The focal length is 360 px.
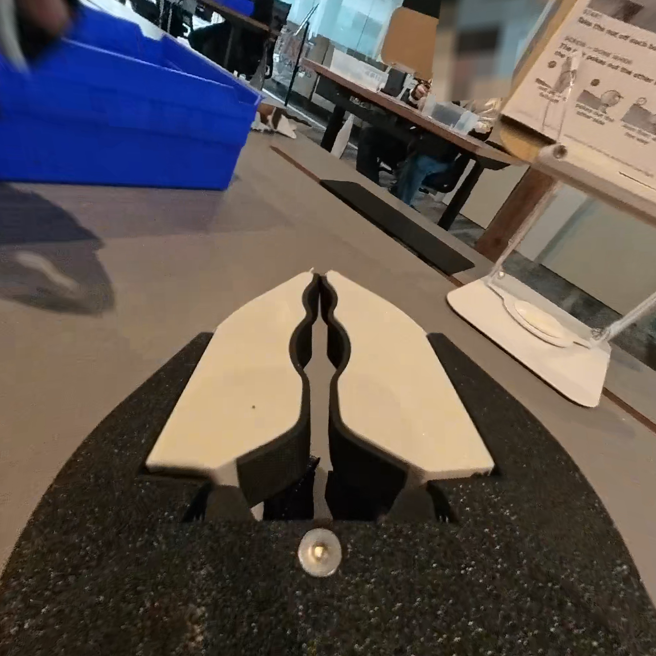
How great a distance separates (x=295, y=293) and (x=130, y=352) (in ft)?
0.416

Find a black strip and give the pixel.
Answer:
(397, 224)

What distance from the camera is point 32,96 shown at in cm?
22.3

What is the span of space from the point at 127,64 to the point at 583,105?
39.5 centimetres

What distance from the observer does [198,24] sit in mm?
3224

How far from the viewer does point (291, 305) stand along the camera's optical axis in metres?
0.105

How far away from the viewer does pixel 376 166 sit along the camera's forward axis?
2300 millimetres

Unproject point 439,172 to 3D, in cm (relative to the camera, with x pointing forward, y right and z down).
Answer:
(217.2, 68.2, -97.0)

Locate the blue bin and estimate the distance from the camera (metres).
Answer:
[124,118], 0.267 metres

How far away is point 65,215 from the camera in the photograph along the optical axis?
0.829 feet

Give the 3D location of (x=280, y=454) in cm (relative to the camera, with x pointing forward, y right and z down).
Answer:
(6.9, -0.9, 2.3)

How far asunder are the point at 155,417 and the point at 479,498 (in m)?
0.061

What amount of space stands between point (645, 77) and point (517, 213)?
7.141 feet

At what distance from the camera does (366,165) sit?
2.297 m

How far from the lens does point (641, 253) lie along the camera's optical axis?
290.9 centimetres

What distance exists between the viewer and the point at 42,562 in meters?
0.052
